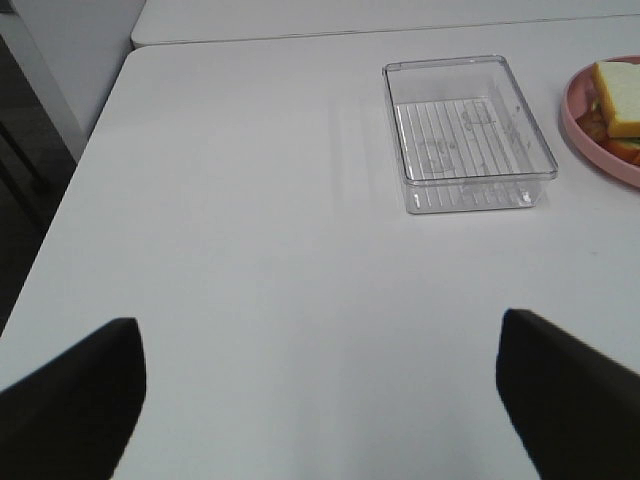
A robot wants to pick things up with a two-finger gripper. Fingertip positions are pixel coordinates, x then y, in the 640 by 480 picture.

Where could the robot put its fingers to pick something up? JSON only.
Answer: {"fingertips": [[371, 148], [415, 145]]}

